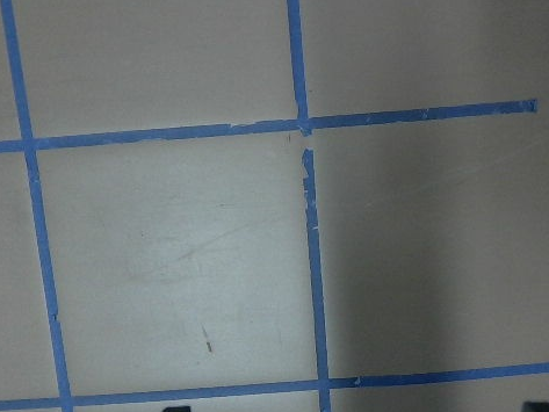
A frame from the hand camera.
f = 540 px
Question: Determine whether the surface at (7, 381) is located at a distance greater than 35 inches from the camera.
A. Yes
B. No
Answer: B.

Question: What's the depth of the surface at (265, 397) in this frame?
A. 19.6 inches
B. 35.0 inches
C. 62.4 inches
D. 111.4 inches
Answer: A.

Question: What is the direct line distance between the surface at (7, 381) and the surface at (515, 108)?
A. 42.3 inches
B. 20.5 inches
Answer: B.

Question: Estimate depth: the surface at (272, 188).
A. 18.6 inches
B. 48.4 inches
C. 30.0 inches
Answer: A.

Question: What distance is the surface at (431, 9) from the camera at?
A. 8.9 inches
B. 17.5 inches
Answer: B.

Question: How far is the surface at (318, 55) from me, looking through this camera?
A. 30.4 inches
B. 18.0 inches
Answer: B.

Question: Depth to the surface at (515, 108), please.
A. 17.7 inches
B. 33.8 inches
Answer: A.

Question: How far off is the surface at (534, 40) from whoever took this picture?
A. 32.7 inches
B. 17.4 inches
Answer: B.

